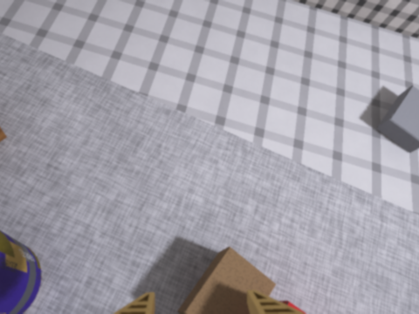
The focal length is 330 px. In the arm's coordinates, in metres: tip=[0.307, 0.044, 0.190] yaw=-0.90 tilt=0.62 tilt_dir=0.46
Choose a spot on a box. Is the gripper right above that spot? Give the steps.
Box: at (226, 286)
Going straight down, the gripper lands at: (166, 300)
Gap right in the image ≈ 0.043 m
Gap up in the image ≈ 0.009 m
Image right, in the arm's axes = (cos(yaw), sin(yaw)) = (cos(-0.90), sin(-0.90)) = (0.622, -0.783)
Image up, in the arm's axes = (-sin(yaw), cos(yaw)) = (0.783, 0.622)
Move = gap right · image right + gap up · image up = 0.043 · (0.622, -0.783) + 0.009 · (0.783, 0.622) = (0.034, -0.028) m
Target = tip + move = (0.307, 0.044) + (0.034, -0.028) = (0.341, 0.016) m
Distance to move = √(0.034² + (-0.028)²) = 0.044 m
Lined up (within 0.02 m)? 0.044 ≥ 0.02, so no
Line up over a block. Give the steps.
Block: at (411, 118)
Going straight down, the gripper lands at: (166, 300)
Gap right in the image ≈ 0.279 m
Gap up in the image ≈ 0.184 m
Image right, in the arm's axes = (cos(yaw), sin(yaw)) = (cos(-0.90), sin(-0.90)) = (0.622, -0.783)
Image up, in the arm's axes = (-sin(yaw), cos(yaw)) = (0.783, 0.622)
Move = gap right · image right + gap up · image up = 0.279 · (0.622, -0.783) + 0.184 · (0.783, 0.622) = (0.318, -0.104) m
Target = tip + move = (0.307, 0.044) + (0.318, -0.104) = (0.625, -0.060) m
Distance to move = √(0.318² + (-0.104)²) = 0.335 m
Lined up to begin with (within 0.02 m)? 0.335 ≥ 0.02, so no
